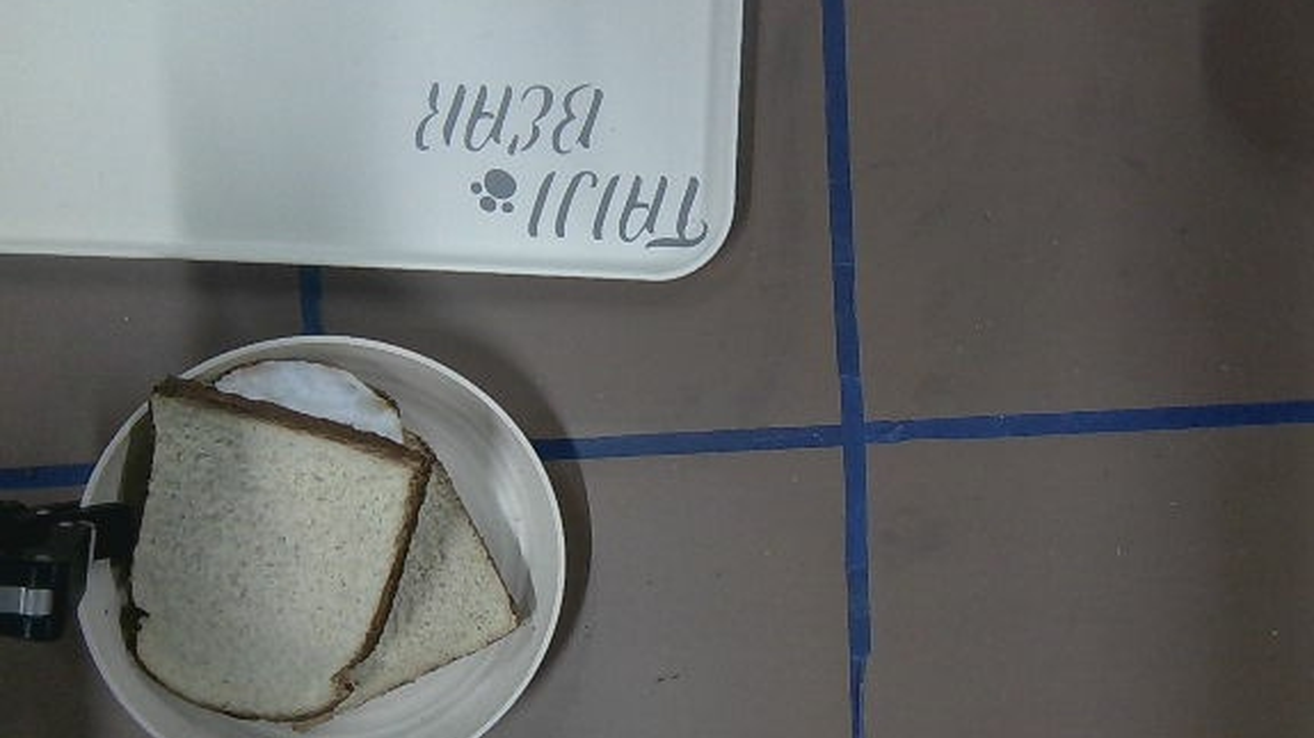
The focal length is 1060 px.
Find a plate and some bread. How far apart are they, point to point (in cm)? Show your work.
Plate: pixel (403, 732), depth ≈ 47.6 cm
Bread: pixel (282, 512), depth ≈ 44.4 cm
Difference across the image ≈ 10.8 cm
Depth difference = 47.6 - 44.4 = 3.2 cm
Straight-line distance = √(difference across the image² + depth difference²) = √(10.8² + 3.2²) = 11.3 cm
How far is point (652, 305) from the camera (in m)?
0.478
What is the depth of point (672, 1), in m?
0.466
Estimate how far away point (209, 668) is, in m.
0.458
